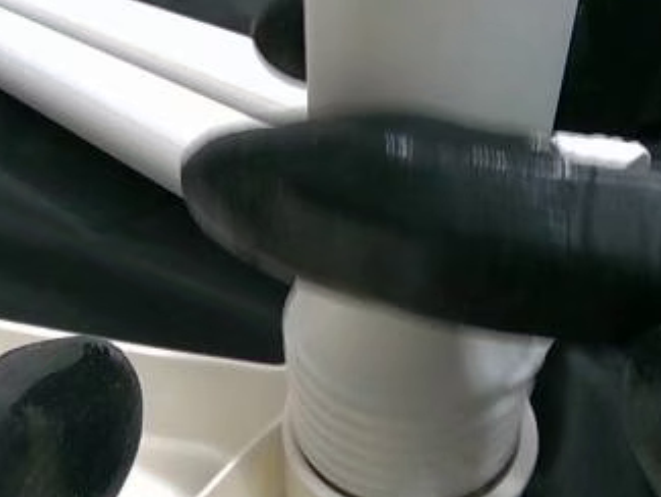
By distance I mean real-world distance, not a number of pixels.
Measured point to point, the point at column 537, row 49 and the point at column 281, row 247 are 4 cm apart.
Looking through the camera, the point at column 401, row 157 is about 9 cm away.
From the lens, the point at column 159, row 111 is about 29 cm away.
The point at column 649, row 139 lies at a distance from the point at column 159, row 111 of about 19 cm.
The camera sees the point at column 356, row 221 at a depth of 9 cm.
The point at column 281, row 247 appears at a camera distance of 10 cm.
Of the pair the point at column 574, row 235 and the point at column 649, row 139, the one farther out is the point at column 649, row 139.
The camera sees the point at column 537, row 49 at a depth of 11 cm.
